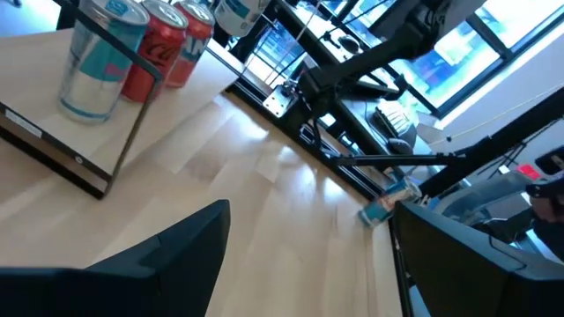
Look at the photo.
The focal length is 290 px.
If the shelf board seen at (33, 53) were pushed a little toward the left edge of the frame, would it get farther from the centre?

yes

Pushing the red can seen at (165, 35) leftward: does that bring it nearer the image centre?

no

Which way should the wrist camera pan, left or right, to push the red can seen at (165, 35) out of the image soonest?

right

